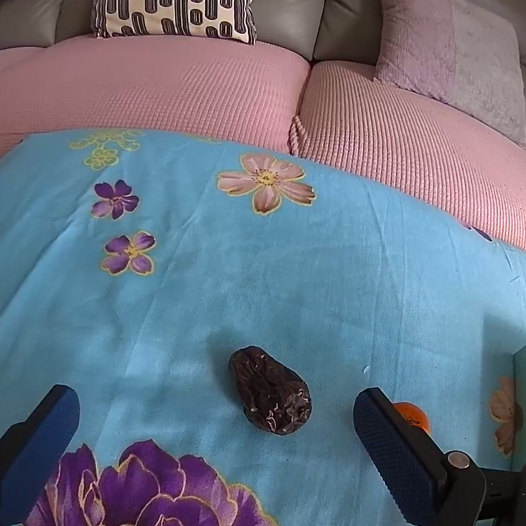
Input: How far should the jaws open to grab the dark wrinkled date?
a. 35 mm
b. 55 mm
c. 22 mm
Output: a.
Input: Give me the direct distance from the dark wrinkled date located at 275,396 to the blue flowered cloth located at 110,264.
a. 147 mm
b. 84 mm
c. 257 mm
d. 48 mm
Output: a.
